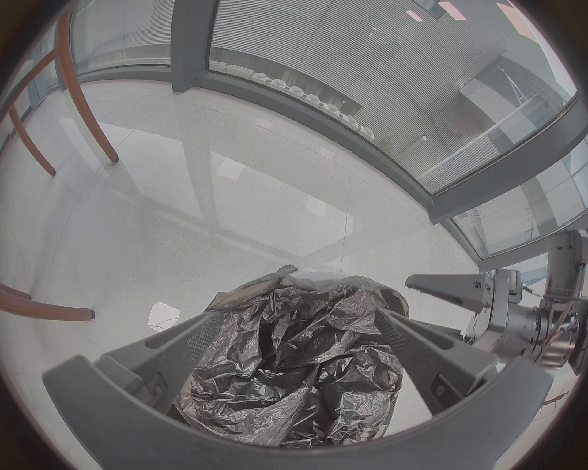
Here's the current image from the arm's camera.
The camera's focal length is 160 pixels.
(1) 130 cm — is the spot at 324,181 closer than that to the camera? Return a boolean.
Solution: True
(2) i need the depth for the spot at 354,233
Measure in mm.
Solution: 489 mm.
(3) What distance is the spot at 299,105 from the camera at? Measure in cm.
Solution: 53.8 cm.
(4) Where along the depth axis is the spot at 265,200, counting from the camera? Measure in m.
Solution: 0.410 m.
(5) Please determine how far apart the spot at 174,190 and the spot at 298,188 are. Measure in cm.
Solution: 33.6 cm.
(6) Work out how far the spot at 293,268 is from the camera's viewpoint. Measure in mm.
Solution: 382 mm.
